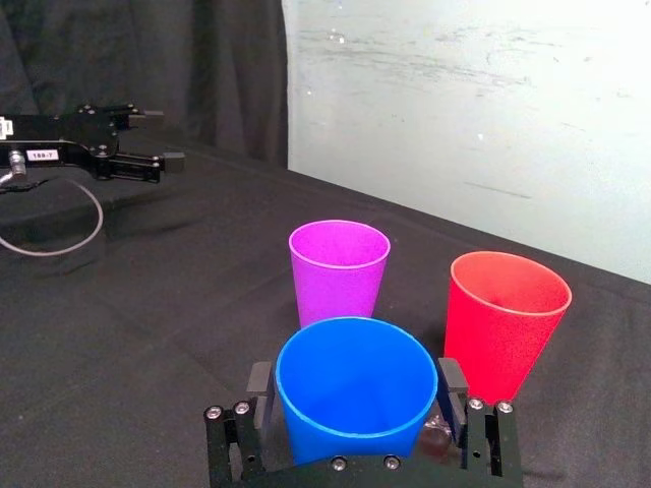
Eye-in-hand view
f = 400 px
Input: Which has more distance from the camera: the spot at (49, 320) or the spot at (445, 106)?
Output: spot at (445, 106)
Input: Which has more distance from the camera: the spot at (454, 404) or the spot at (214, 208)?
Output: spot at (214, 208)
Input: Which has more distance from the camera: the spot at (458, 158) or the spot at (138, 470)?
Output: spot at (458, 158)
Input: what is distance of the spot at (84, 129) to the camera
(in centimeters) Leave out the unit.
Output: 35.1
Input: Distance from the spot at (454, 404) to the spot at (84, 129), in centimeters? Leave out the unit.
Output: 37.0
Input: I need the actual distance from the spot at (49, 320) to the spot at (445, 106), not the on-screen one. (in centimeters) Leave out the unit.
Output: 68.0
